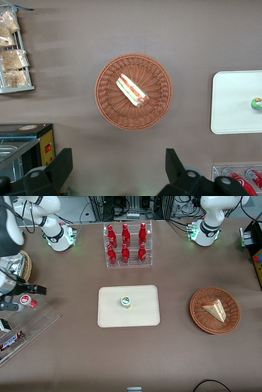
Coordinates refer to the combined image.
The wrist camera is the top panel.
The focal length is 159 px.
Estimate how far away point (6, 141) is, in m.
0.52
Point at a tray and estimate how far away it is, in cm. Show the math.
Position in the image: (231, 102)
Edge pixels: (236, 71), (236, 133)
Apparent size = 133 − 71 = 62 px
Physical size ≈ 25.5 cm
Distance = focal length × physical size / apparent size = 159 × 25.5 / 62 = 65.4 cm
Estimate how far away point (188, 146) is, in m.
0.67
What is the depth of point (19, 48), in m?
0.57
